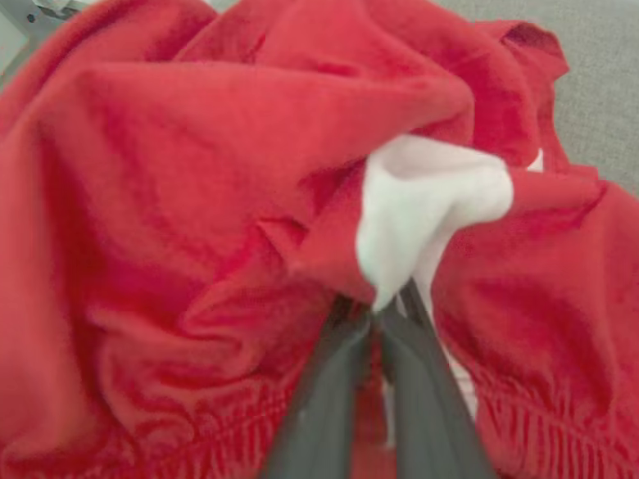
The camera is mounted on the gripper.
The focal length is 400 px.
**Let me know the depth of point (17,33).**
28.2 inches.

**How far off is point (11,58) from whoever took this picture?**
28.3 inches.

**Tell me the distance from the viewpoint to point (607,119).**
6.2 inches.

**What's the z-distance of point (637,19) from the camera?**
7.3 inches.

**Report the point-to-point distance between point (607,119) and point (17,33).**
34.9 inches.

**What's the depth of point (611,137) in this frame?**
6.1 inches.

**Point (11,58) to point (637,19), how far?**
34.6 inches.

